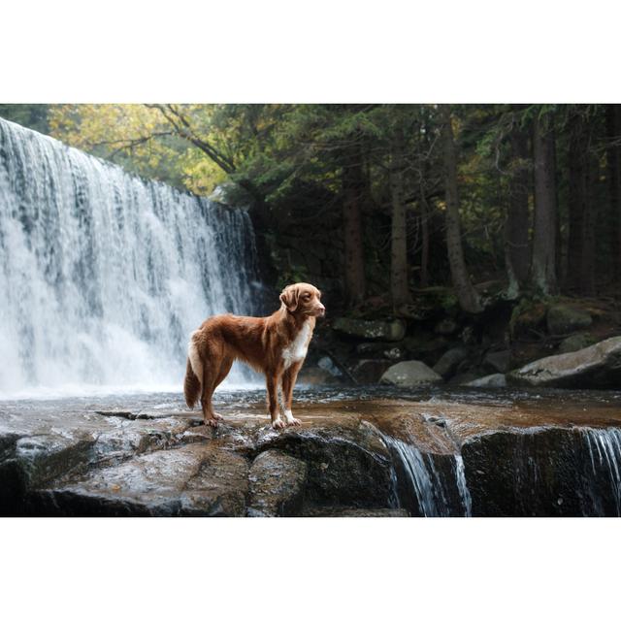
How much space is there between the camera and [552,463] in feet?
12.4

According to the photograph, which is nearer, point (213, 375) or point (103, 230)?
point (213, 375)

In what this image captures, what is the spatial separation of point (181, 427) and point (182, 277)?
199 inches

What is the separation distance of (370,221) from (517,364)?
3.69 meters

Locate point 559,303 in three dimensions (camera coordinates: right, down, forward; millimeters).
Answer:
(3591, -105, 8219)

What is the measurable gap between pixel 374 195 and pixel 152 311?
4.42m

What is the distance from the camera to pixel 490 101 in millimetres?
5301

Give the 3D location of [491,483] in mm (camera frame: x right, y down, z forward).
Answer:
(1181, 1130, 3717)

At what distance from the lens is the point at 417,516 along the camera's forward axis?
362 centimetres

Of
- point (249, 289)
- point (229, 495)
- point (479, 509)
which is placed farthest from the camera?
point (249, 289)

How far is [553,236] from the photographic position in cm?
876

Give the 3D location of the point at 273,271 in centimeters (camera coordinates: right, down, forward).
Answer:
(-65, -68, 985)

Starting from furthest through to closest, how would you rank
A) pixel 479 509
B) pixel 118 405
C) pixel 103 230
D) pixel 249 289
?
pixel 249 289 → pixel 103 230 → pixel 118 405 → pixel 479 509

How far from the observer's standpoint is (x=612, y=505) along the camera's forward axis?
3840 mm

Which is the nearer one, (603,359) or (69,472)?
(69,472)

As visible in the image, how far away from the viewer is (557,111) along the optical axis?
8.03m

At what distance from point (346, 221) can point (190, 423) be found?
22.3 ft

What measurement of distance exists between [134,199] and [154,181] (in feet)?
1.71

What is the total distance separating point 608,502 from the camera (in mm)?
3836

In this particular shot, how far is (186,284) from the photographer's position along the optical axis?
27.5 feet

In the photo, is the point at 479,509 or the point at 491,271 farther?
the point at 491,271

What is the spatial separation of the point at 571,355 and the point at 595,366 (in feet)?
1.44

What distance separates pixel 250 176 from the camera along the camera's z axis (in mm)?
9258
